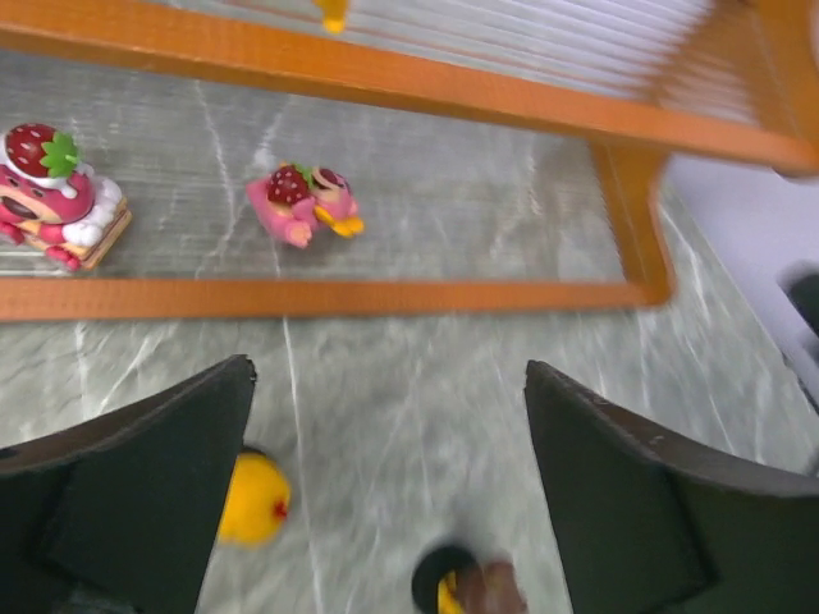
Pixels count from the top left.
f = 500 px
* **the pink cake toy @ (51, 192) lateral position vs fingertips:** left by 14.3 cm
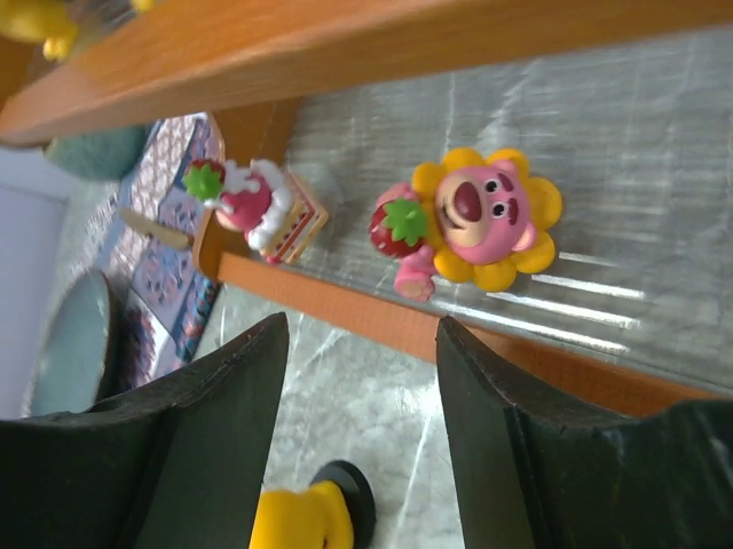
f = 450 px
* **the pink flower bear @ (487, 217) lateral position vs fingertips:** right by 4.4 cm
